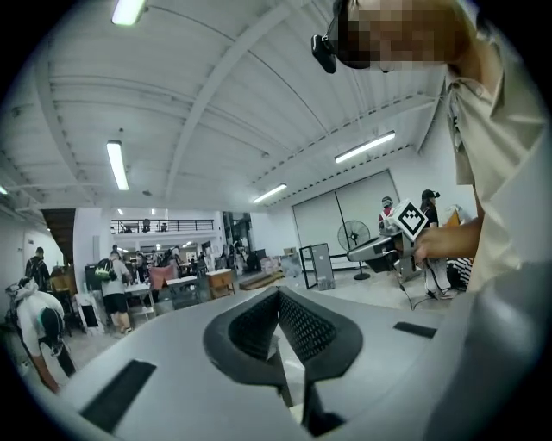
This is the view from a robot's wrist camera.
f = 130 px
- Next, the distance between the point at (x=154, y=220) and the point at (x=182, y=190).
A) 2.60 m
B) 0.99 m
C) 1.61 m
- A
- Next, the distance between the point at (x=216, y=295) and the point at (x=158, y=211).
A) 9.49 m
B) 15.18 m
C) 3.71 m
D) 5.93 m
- C
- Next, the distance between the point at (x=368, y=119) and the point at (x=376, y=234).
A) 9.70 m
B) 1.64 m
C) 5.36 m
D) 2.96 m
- D
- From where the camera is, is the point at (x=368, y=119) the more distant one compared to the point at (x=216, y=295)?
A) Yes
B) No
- B
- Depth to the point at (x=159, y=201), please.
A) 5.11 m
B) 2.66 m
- B
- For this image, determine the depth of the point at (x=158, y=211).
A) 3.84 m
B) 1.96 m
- A
